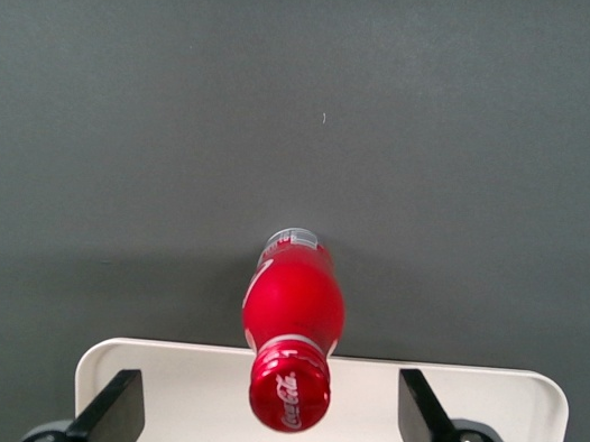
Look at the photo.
Which of these is closer to the viewer: the bottle or the cap?
A. the bottle B. the cap
B. the cap

Ignore everything else; how wide is the cap?
A. 0.056 metres B. 0.036 metres C. 0.024 metres
C. 0.024 metres

